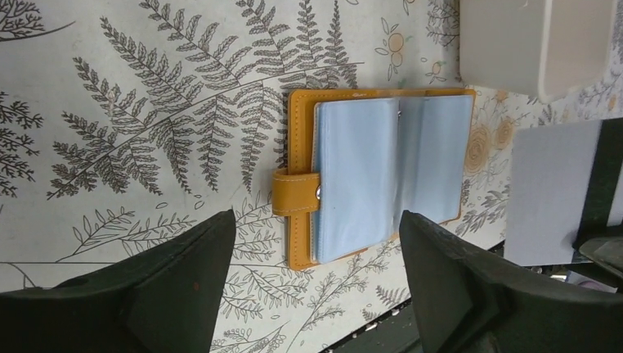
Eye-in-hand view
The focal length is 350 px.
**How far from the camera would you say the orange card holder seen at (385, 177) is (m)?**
Roughly 0.220 metres from the viewpoint.

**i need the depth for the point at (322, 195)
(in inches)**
About 7.6 inches.

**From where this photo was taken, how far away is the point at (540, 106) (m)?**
Maybe 0.329 metres.

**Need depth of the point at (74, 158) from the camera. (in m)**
0.140 metres, roughly.

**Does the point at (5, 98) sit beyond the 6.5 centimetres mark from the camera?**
Yes

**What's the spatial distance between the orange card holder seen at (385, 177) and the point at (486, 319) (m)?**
I'd say 0.151 metres.

